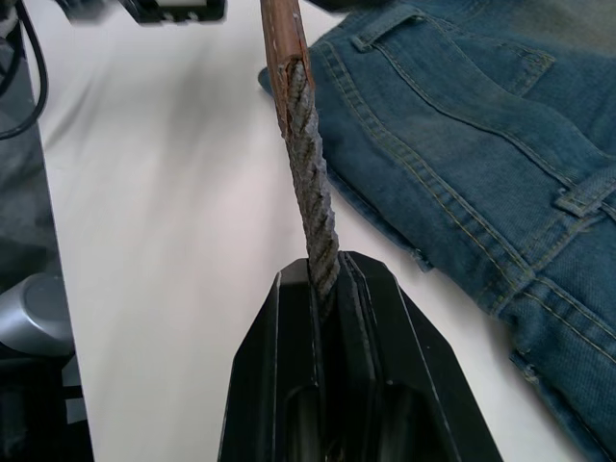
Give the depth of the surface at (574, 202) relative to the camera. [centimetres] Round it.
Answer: It's 18 cm away.
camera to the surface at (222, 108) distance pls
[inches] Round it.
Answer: Approximately 11 in.
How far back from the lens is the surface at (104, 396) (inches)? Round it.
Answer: Approximately 8 in.
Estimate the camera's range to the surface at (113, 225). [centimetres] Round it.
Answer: I'd estimate 26 cm.
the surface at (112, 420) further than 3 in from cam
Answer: yes
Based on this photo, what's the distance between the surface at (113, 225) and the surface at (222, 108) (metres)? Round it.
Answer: They're about 0.12 m apart.
